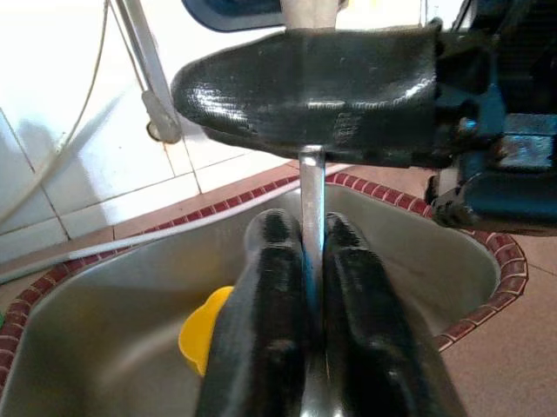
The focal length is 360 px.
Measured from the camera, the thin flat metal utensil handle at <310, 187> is 0.085 m away.
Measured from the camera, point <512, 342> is 0.195 m away.
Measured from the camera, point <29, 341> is 0.315 m away.
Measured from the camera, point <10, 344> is 0.296 m away.
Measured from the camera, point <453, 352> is 0.196 m away.
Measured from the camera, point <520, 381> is 0.174 m away.
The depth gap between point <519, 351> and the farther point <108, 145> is 0.262 m.
